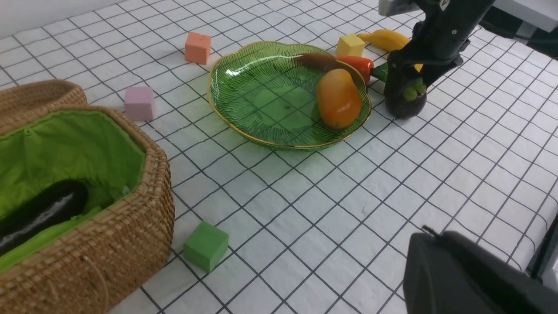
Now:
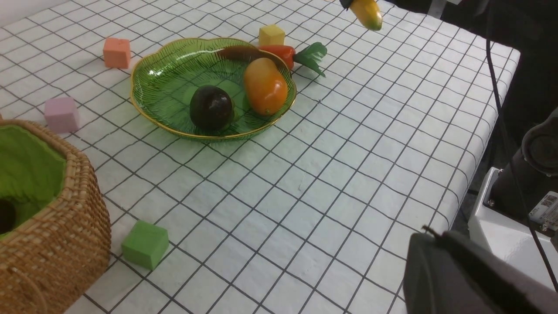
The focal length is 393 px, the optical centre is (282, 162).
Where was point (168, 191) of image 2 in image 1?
[231, 193]
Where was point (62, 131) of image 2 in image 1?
[137, 120]
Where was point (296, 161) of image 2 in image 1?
[362, 181]
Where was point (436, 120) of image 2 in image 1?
[518, 157]
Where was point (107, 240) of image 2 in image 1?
[170, 236]
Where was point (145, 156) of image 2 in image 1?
[214, 155]
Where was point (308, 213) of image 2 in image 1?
[370, 239]
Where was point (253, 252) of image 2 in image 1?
[310, 271]
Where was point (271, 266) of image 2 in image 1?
[327, 289]
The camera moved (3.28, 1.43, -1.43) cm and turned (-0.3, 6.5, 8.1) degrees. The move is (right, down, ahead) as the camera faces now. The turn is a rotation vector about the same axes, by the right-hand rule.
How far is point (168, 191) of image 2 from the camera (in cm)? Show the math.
In image 1: (231, 193)
Lens distortion: small
Corrected for the turn = (231, 193) rotated by (0.3, -6.5, -8.1) degrees = (190, 202)
Disparity in x = 190 - 168 = 22 px
Pixels from centre = 190 - 282 = -92 px
Depth = (focal length * move right - pixels from centre * move ahead) / disparity = (393 * 3.28 - (-92) * (-1.43)) / 22 = (1289.04 - 131.56) / 22 = 1157.48 / 22 = 52.6 cm
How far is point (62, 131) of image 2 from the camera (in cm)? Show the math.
In image 1: (137, 120)
Lens distortion: small
Corrected for the turn = (137, 120) rotated by (0.3, -6.5, -8.1) degrees = (79, 141)
Disparity in x = 79 - 62 = 17 px
Pixels from centre = 79 - 282 = -203 px
Depth = (focal length * move right - pixels from centre * move ahead) / disparity = (393 * 3.28 - (-203) * (-1.43)) / 17 = (1289.04 - 290.29) / 17 = 998.75 / 17 = 58.8 cm
